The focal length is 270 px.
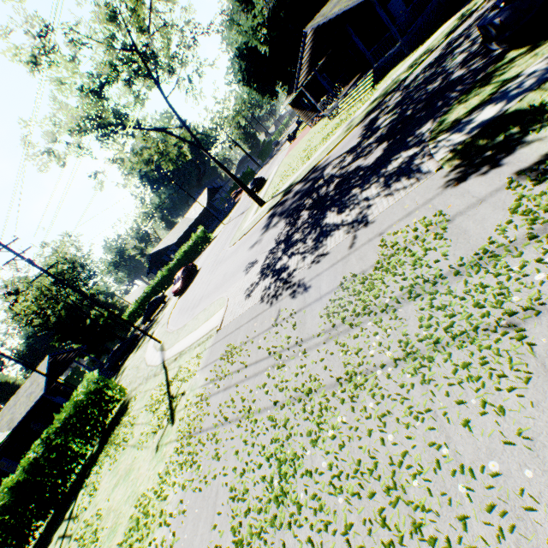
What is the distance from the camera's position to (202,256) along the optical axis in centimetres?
4103

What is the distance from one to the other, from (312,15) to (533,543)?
43207mm

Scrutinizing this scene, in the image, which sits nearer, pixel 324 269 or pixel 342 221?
pixel 324 269

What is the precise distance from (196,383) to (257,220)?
15.4 meters

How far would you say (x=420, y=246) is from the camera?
18.3 ft

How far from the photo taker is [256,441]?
5.69m

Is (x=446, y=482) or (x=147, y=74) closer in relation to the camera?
(x=446, y=482)

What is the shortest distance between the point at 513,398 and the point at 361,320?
2764mm

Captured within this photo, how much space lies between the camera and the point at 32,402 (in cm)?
2562

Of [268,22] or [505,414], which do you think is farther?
[268,22]

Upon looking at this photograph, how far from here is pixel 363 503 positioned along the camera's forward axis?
344 centimetres

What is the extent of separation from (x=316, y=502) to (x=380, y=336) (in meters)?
2.70

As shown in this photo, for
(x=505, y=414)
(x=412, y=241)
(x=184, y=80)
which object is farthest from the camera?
(x=184, y=80)

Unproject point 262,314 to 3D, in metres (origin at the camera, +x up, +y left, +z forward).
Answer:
(-1.44, 0.41, 9.70)

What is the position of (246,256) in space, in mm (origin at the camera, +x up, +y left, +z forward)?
(1139, 1806, 17781)

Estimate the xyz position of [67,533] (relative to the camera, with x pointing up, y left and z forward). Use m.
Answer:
(-10.09, 8.05, 10.67)

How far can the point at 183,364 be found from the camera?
13.2 meters

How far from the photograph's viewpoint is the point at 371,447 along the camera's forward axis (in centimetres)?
381

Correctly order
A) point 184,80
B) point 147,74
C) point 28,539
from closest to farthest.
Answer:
point 28,539 → point 147,74 → point 184,80

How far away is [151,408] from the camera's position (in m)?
12.5

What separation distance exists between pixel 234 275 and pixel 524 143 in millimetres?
14008

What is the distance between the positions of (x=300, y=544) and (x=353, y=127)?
773 inches

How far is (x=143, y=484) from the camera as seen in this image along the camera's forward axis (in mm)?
8367
